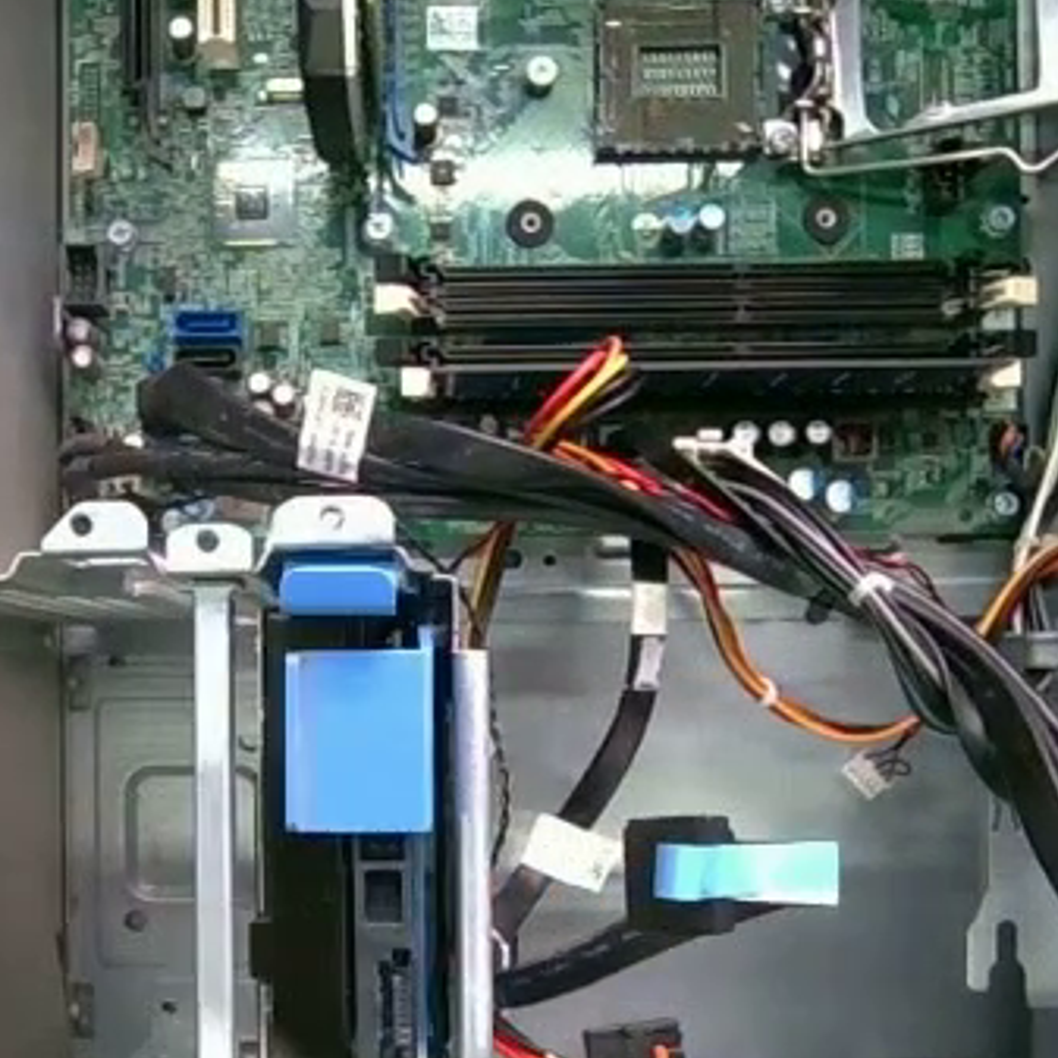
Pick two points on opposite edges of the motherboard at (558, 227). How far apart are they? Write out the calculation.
Actual size ~ 24.0 cm
Endpoints: (70, 227), (1021, 227)
Size in the image = 1021 - 70 = 951 px
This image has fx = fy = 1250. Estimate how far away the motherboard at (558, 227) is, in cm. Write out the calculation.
Depth = focal length * actual size / size in the image = 1250 * 24.0 / 951 = 31.5 cm
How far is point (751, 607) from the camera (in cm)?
32.8
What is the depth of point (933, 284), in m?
0.306
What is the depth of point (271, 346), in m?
0.316
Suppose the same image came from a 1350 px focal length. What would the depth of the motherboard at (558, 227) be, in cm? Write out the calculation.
Depth = focal length * actual size / size in the image = 1350 * 24.0 / 951 = 34.1 cm
